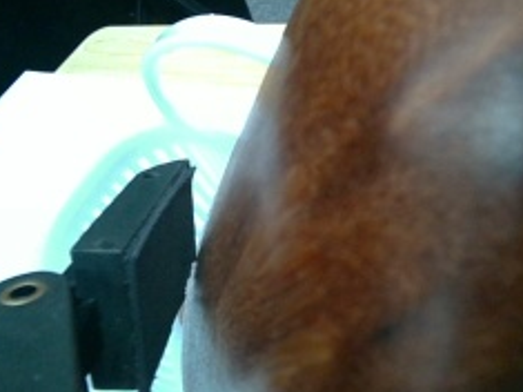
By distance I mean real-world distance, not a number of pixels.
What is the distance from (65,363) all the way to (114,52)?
0.49 m

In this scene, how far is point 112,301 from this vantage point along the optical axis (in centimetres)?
7.4

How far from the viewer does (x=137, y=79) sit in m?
0.42

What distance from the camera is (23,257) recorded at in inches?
13.16

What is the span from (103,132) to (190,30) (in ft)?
0.81

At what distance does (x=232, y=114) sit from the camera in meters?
0.35

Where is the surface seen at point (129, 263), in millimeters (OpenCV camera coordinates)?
(-19, 10, 72)

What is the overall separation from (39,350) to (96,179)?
0.507 feet

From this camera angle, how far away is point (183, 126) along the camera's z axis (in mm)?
195

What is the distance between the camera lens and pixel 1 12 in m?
1.12

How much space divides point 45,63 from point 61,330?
52.16 inches

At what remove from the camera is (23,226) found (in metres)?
0.35

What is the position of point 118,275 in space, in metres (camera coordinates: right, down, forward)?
(-0.021, 0.011, 0.073)

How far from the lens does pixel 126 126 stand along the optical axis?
1.255 feet

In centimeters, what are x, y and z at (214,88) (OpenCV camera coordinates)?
(-3.6, -8.5, 37.9)

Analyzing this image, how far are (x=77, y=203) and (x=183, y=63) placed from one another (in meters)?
0.24

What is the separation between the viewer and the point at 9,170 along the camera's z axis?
0.41 m
